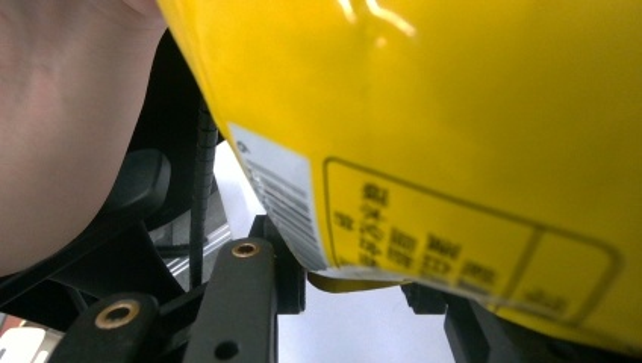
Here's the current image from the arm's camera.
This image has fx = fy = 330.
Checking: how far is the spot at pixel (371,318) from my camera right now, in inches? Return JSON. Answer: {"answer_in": 8.0}
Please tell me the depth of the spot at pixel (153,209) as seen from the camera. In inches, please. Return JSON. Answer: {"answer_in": 10.3}
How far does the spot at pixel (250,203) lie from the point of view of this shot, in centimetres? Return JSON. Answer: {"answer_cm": 32.3}
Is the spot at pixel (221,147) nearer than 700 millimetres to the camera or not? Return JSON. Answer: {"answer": true}
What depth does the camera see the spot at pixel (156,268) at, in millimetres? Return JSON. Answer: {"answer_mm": 323}
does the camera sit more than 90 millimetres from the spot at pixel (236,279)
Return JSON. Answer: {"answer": false}
